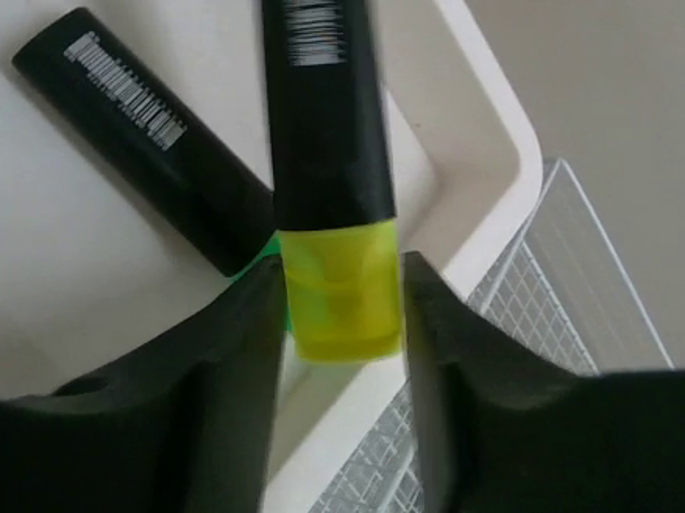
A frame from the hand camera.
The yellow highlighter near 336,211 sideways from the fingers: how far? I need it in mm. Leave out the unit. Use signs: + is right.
-1
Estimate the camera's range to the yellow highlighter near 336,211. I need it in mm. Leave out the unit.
130
